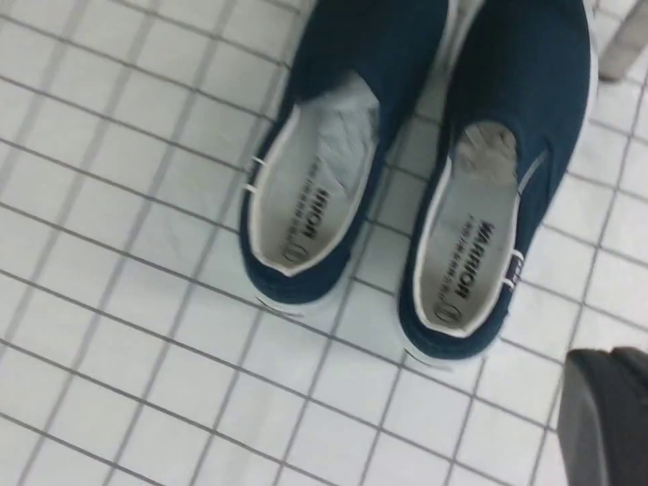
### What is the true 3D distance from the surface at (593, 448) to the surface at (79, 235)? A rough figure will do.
15 in

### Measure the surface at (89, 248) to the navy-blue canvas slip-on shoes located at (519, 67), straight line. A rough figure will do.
12 in

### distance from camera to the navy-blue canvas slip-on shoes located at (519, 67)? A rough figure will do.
14 in

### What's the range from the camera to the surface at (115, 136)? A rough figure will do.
17 in

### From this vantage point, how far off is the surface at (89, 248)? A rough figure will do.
16 in

